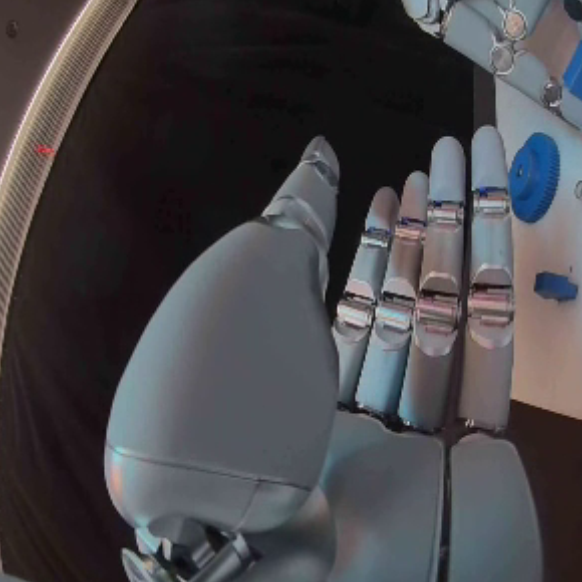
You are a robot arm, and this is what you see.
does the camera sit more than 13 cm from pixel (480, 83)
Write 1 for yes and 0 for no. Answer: 1
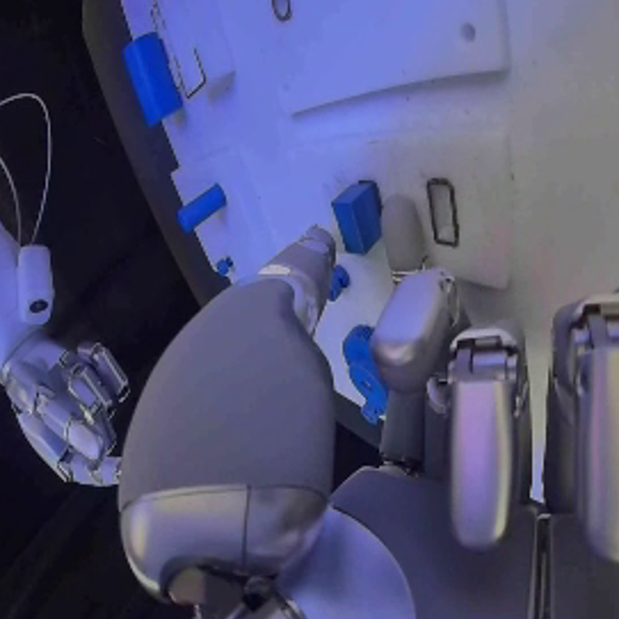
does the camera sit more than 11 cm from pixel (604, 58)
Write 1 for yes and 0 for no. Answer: 0
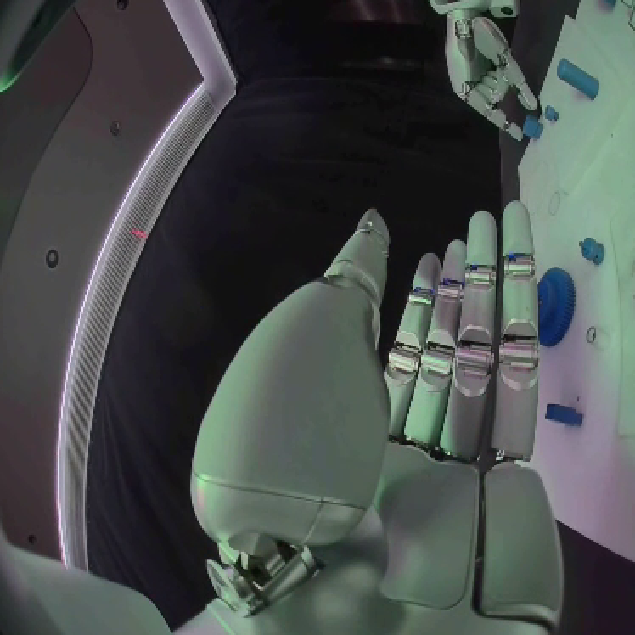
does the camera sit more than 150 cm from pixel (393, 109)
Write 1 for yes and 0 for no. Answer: 0
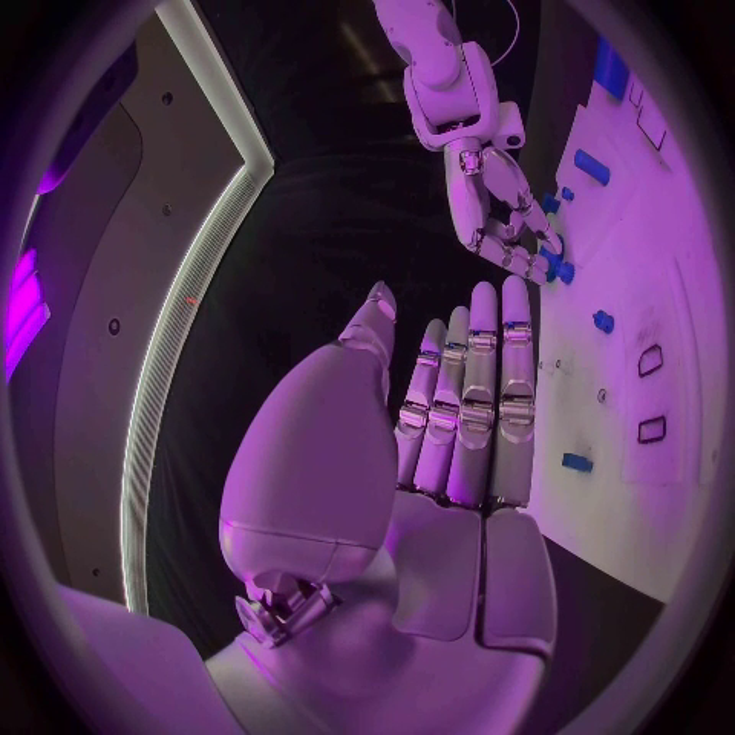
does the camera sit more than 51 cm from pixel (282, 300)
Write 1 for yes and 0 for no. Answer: 1
